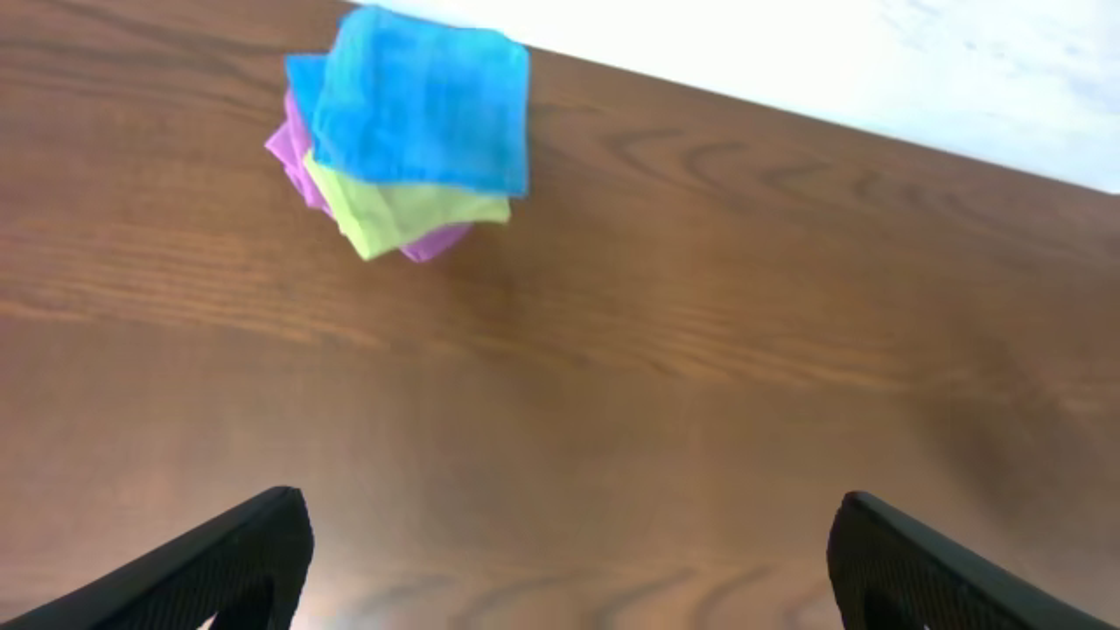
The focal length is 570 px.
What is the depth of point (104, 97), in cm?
47.6
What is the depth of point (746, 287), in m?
0.621
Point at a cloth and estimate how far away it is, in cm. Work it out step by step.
Pixel: (417, 121)
Edges: (292, 86), (525, 108)
Span in the image = sqrt((525 - 292)^2 + (108 - 86)^2) = 234 px
Actual span: about 17.3 cm
Depth = focal length * actual span / span in the image = 570 * 17.3 / 234 = 42.1 cm
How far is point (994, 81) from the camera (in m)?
0.709
